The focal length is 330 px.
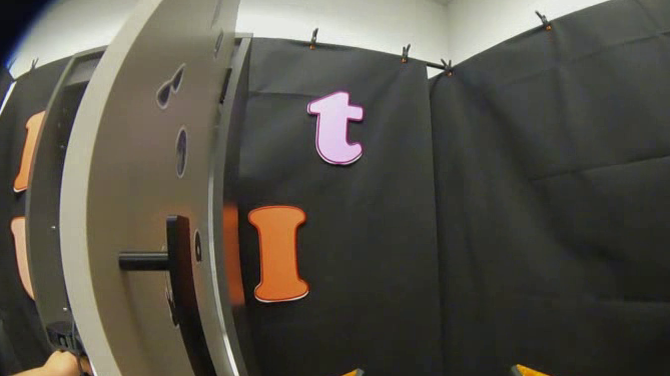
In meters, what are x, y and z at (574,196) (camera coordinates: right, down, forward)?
(0.577, 0.008, 0.620)

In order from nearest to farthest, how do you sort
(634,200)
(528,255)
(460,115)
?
(634,200) → (528,255) → (460,115)

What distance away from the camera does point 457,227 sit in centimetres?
96.0

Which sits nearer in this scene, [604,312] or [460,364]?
[604,312]

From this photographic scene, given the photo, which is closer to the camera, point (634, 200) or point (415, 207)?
point (634, 200)

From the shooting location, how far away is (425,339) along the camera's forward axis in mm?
884

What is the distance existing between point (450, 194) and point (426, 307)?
0.432m

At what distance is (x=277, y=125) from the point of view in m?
0.885

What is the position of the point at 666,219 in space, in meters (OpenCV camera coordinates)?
(0.669, 0.048, 0.387)

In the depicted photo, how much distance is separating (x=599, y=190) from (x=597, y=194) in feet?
0.041

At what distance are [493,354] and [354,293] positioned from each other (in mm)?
490

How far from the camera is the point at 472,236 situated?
3.017ft

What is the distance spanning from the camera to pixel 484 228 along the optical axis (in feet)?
2.872

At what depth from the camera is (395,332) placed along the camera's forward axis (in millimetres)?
869

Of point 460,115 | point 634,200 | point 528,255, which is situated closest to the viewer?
point 634,200

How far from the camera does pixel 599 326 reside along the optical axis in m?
0.492

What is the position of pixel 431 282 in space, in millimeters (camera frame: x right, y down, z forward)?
(299, 344, 940)

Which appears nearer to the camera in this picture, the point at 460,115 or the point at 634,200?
the point at 634,200

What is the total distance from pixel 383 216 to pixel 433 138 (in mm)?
386

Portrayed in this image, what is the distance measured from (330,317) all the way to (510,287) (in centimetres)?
52.8

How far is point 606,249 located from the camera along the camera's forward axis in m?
0.519

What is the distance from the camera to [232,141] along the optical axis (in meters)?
0.511

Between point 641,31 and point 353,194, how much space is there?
972mm
